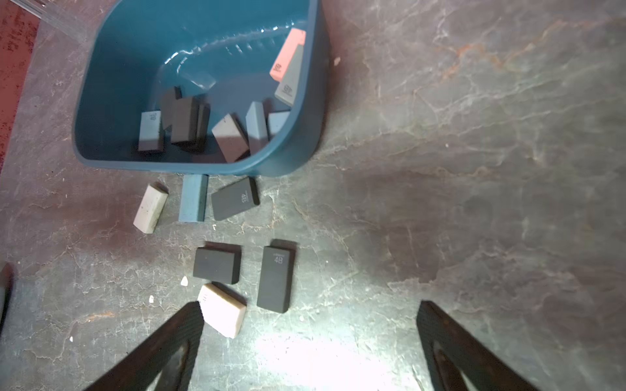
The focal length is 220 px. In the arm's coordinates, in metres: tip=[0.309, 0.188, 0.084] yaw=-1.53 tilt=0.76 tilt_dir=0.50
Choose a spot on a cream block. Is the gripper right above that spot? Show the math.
Cream block: at (223, 315)
Where the gripper would land: (348, 286)
Offset right in the picture ~ -0.103 m
Offset up in the picture ~ -0.029 m
Picture right, in the arm's axes = (cos(yaw), sin(yaw)) = (cos(-1.53), sin(-1.53)) = (0.041, -0.999)
Picture up, in the arm's axes = (-sin(yaw), cos(yaw)) = (0.999, 0.041)
Move = offset right * picture right + offset up * picture up = -0.103 * (0.041, -0.999) + (-0.029) * (0.999, 0.041) = (-0.033, 0.102) m
Goal = tip + move = (0.309, 0.188) + (-0.033, 0.102) = (0.276, 0.290) m
Length of the move = sqrt((-0.033)**2 + 0.102**2) = 0.107 m
Lined up (within 0.02 m)? 0.107 >= 0.02, so no
